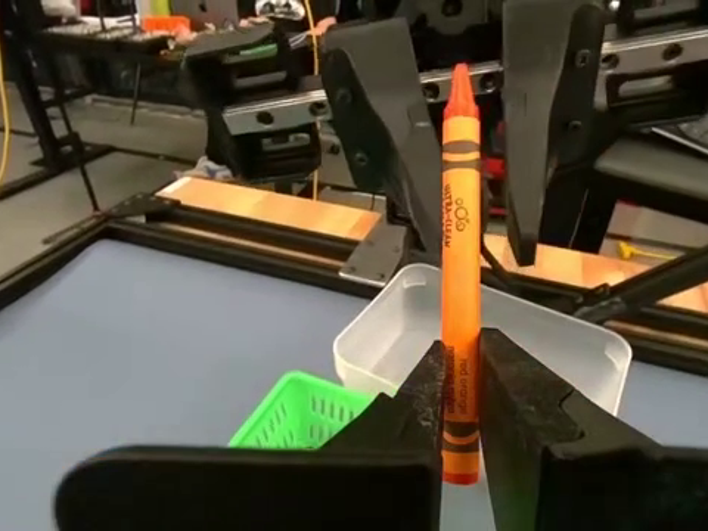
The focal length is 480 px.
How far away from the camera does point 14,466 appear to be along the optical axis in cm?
32.9

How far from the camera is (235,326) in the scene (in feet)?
1.453

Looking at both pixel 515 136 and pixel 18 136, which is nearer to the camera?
pixel 515 136

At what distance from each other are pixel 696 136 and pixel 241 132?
714 mm

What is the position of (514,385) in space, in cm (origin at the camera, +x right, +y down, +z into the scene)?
(2.5, 1.9, 7.4)

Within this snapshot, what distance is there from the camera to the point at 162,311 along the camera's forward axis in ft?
1.503

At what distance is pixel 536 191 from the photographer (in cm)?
11.5

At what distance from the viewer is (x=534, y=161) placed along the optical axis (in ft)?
0.392

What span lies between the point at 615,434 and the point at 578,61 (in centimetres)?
12.4

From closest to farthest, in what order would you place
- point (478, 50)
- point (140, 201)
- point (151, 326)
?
point (478, 50) → point (151, 326) → point (140, 201)

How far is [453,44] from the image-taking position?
0.160 meters

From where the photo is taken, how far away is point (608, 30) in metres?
0.156

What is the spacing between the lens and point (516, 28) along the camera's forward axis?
134 millimetres

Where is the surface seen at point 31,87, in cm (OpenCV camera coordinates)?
(-147.5, -81.8, 232.7)

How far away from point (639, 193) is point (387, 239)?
0.382 meters

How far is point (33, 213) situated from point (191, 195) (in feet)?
6.602

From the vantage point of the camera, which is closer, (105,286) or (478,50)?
(478,50)
